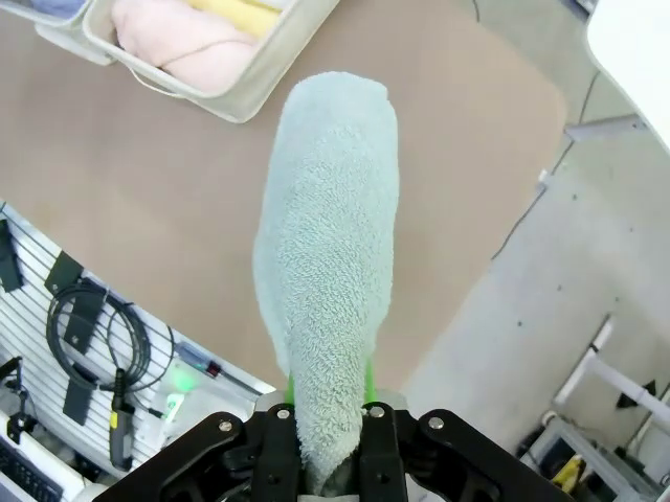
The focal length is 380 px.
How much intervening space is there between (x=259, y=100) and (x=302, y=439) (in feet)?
1.345

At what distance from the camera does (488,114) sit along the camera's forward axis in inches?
18.29

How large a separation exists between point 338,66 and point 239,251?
0.269 meters

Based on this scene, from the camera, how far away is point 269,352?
50.0cm

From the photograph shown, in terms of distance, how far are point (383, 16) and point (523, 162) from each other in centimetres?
27.9

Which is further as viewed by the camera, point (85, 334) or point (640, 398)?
point (640, 398)

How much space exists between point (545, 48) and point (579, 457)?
6.348 feet

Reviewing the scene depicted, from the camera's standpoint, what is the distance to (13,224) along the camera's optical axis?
0.580 meters

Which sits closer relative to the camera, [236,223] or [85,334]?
[236,223]

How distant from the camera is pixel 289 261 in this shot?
12.7cm

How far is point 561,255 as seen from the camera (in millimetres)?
1492

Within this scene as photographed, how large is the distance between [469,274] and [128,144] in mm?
496

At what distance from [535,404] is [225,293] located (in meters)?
1.745

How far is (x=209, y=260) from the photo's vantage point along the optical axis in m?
0.474

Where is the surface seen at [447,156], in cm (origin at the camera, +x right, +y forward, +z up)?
(14.6, 47.1, 13.4)

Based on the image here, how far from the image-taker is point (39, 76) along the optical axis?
0.407m

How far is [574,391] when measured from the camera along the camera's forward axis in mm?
1639

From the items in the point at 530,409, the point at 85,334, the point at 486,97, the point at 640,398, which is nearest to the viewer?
the point at 486,97

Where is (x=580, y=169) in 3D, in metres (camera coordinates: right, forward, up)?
(1.104, 1.434, 0.401)

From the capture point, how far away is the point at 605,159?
4.706ft

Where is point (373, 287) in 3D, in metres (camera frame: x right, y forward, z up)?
(0.013, 0.128, -0.010)

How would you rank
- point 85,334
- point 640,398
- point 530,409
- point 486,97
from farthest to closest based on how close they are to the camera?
point 530,409
point 640,398
point 85,334
point 486,97

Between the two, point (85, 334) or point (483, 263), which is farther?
point (85, 334)
